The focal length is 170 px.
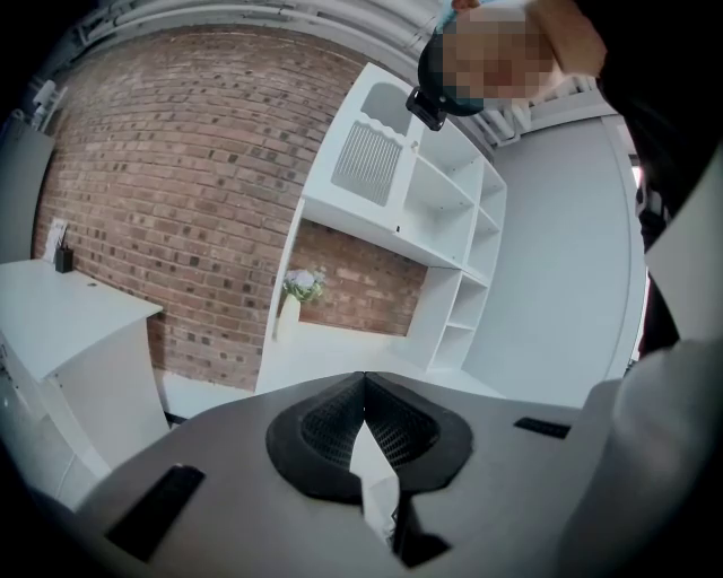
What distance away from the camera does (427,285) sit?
0.88 metres

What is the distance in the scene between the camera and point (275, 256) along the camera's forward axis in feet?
2.23

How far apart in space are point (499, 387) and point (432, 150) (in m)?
1.48

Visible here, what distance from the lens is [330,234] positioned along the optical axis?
0.75 meters

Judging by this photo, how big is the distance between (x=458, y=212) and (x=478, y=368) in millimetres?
1030

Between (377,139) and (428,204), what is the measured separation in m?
0.49

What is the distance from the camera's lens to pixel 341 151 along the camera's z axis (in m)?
0.41

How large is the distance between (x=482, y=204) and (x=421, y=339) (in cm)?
92.3

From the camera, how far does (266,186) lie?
607 millimetres

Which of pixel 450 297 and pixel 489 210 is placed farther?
pixel 489 210

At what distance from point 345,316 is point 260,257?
483 mm

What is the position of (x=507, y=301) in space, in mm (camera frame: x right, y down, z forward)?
(956, 93, 930)

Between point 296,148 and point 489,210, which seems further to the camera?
point 489,210

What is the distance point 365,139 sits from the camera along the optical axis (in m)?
0.42

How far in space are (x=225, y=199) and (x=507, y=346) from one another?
1704 mm

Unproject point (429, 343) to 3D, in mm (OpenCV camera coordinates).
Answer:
(322, 271, 772)

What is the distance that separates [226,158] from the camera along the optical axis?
20.07 inches

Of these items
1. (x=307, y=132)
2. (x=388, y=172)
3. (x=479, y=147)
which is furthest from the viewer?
(x=479, y=147)

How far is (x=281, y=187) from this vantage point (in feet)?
2.08

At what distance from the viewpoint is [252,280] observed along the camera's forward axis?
2.169 feet

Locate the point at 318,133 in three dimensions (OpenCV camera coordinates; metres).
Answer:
(-0.214, -0.731, 0.629)

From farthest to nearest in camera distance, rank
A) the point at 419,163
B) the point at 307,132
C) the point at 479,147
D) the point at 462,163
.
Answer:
the point at 479,147 > the point at 462,163 > the point at 307,132 > the point at 419,163

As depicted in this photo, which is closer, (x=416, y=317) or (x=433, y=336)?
(x=433, y=336)
